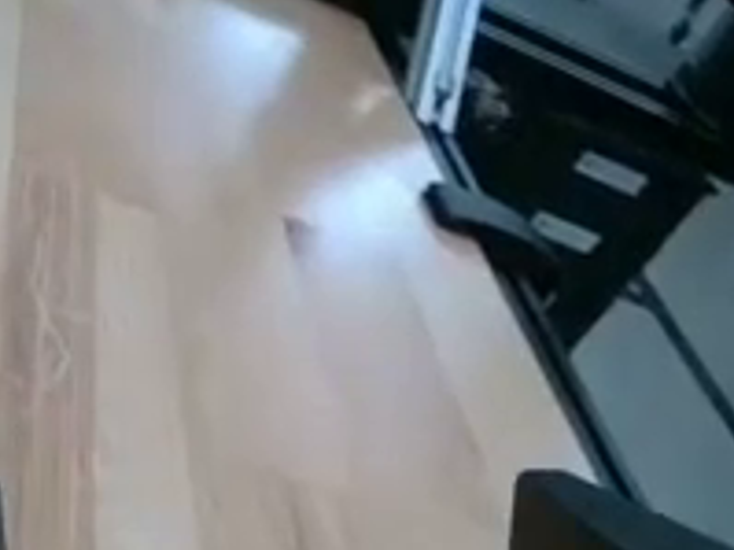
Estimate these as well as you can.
Quick one: depth of the point at (606, 108)? Answer in m. -> It's 0.680 metres away.
Does the camera see the point at (149, 411) at a greater distance than the point at (507, 278)? -> No.
Work out how far the point at (381, 282) is from the point at (38, 304). Answer in m. -> roughly 0.138 metres
Estimate the camera's range to the point at (381, 282). Answer in m. -> The point at (381, 282) sits about 0.393 metres away.
Can you estimate how far the point at (606, 108) is from the point at (149, 411)? Answer in m. -> About 0.458 metres apart.
Please report the distance between the lens and the point at (374, 71). Answer in m. -> Somewhere near 0.567 metres.
What depth would a depth sensor at the camera report for the point at (433, 38)? Answer in m. -> Close to 0.561 metres.
